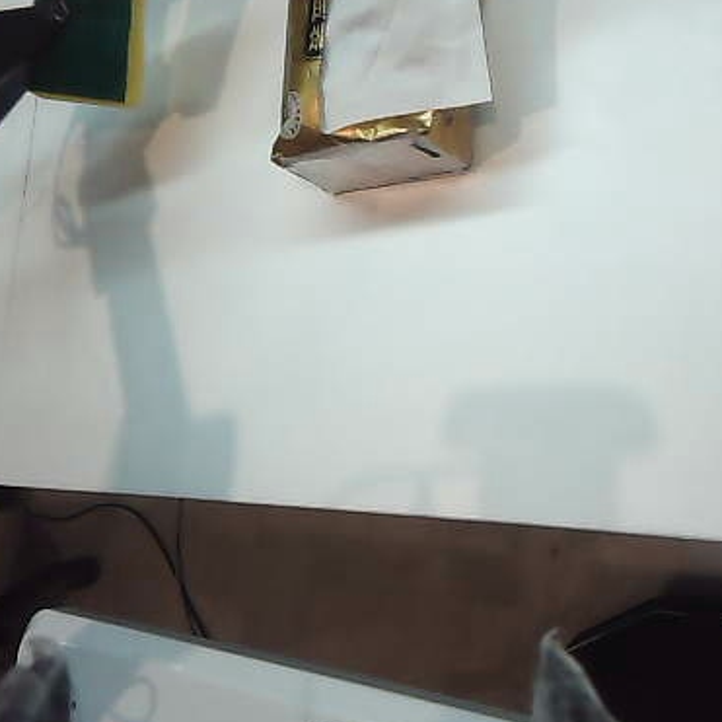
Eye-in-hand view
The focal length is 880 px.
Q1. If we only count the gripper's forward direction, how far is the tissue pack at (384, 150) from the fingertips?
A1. approximately 36 cm

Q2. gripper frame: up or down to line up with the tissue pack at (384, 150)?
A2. down

